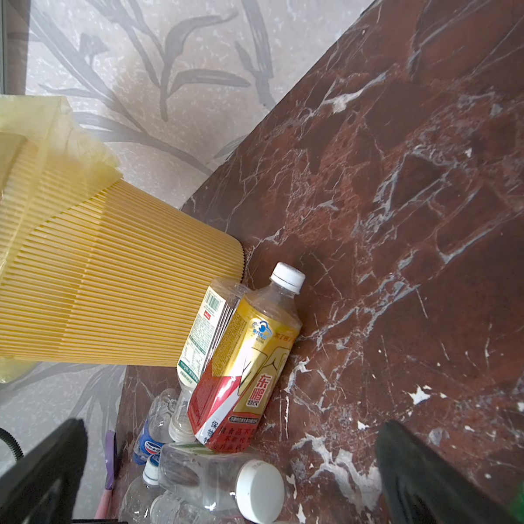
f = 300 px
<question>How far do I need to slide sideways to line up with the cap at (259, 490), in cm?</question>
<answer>2.8 cm right</answer>
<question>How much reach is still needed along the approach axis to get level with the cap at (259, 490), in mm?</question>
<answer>~75 mm</answer>
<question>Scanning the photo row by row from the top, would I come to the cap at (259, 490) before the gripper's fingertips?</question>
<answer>no</answer>
